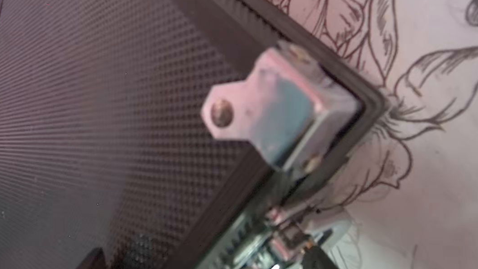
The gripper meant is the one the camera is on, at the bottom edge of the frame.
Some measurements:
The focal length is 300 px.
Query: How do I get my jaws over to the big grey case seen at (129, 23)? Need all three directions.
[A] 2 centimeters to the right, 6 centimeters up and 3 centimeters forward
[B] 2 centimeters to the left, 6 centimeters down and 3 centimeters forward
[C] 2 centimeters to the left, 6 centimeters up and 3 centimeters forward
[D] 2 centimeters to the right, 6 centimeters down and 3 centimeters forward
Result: [C] 2 centimeters to the left, 6 centimeters up and 3 centimeters forward
